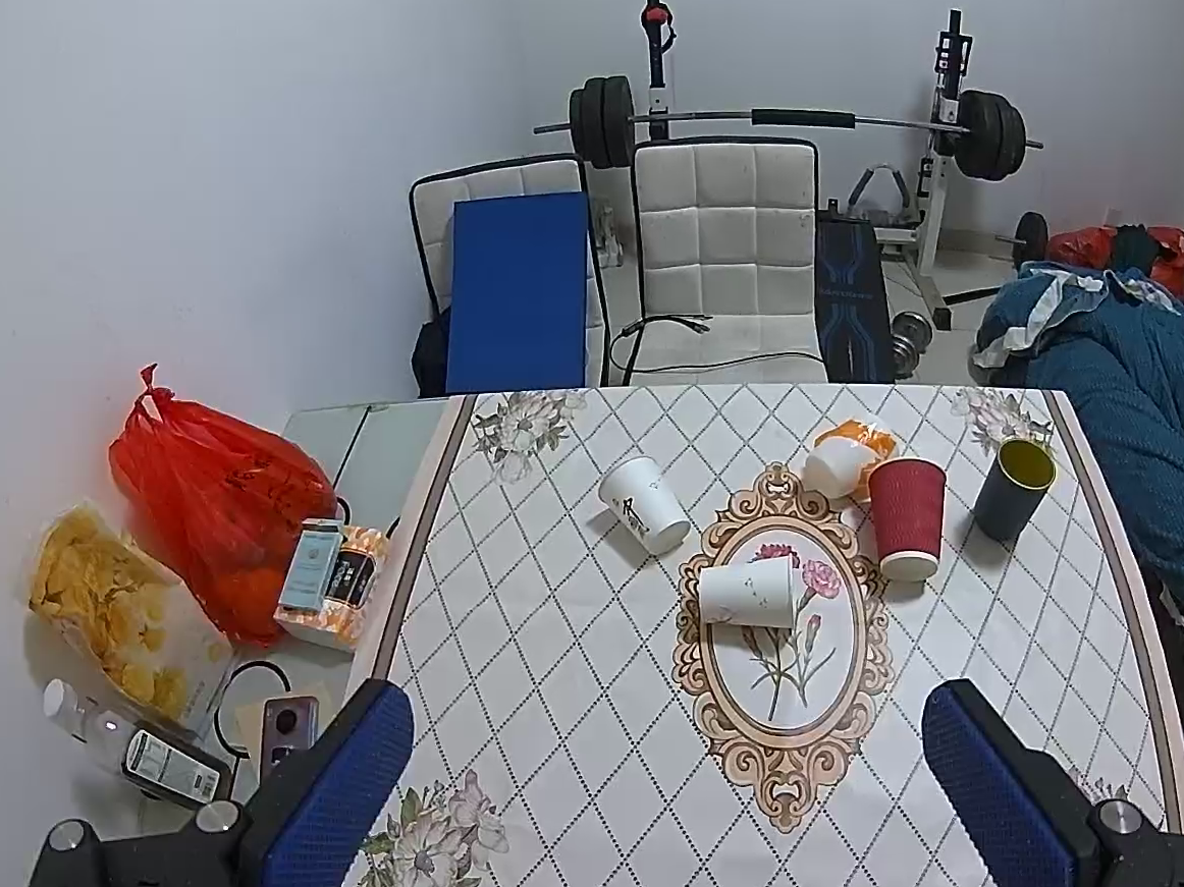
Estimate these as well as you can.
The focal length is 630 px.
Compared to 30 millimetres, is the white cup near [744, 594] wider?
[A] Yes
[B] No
A
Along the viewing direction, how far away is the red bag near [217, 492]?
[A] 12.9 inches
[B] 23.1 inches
B
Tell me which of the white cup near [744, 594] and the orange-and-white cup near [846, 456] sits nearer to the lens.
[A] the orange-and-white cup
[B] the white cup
B
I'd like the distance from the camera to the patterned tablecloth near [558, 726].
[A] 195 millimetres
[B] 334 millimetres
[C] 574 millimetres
C
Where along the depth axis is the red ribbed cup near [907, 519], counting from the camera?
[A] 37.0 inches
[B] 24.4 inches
B
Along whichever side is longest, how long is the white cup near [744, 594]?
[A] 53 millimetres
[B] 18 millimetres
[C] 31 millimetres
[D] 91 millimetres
D
